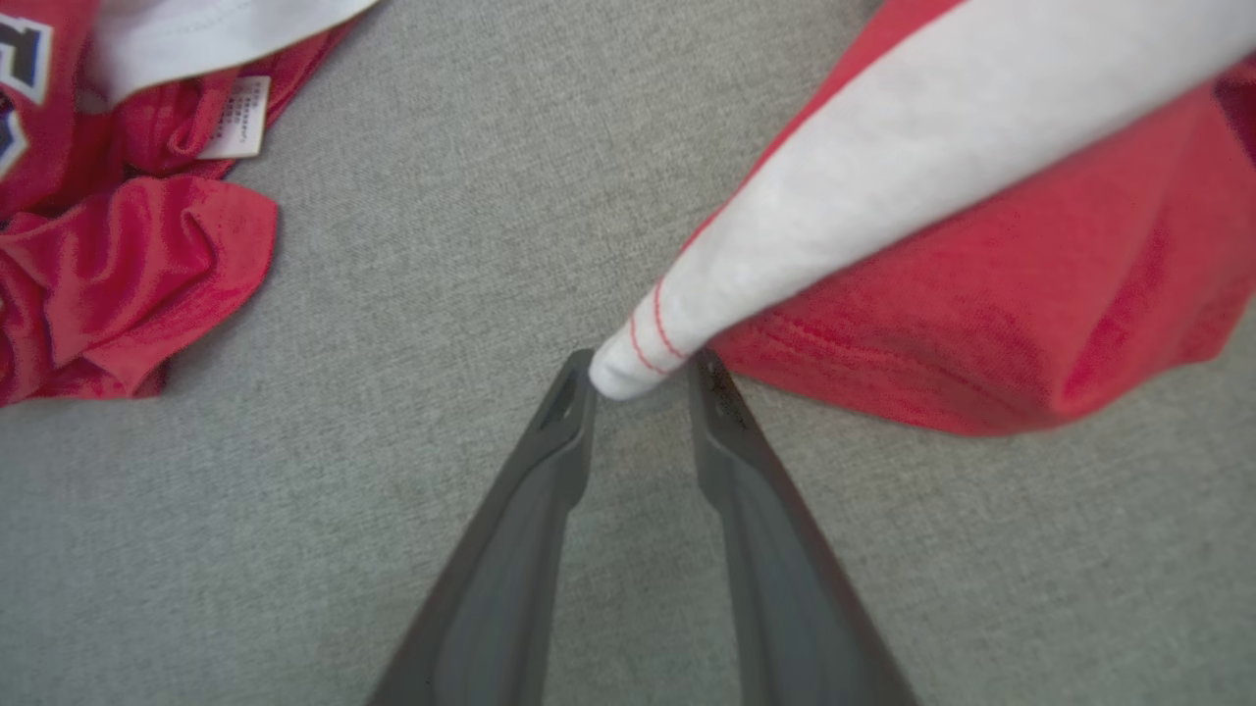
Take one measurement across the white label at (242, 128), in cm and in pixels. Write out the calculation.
Actual size ~ 2.8 cm
Edges: (227, 158), (269, 76)
Apparent size = sqrt((269 - 227)**2 + (158 - 76)**2) = 92 px
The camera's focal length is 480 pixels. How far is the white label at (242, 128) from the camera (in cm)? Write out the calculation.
Distance = focal length * actual size / apparent size = 480 * 2.8 / 92 = 14.6 cm
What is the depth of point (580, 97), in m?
0.128
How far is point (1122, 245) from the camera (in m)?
0.075
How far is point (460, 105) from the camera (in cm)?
13.4
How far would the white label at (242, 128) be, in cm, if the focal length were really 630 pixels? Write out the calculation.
Distance = focal length * actual size / apparent size = 630 * 2.8 / 92 = 19.2 cm
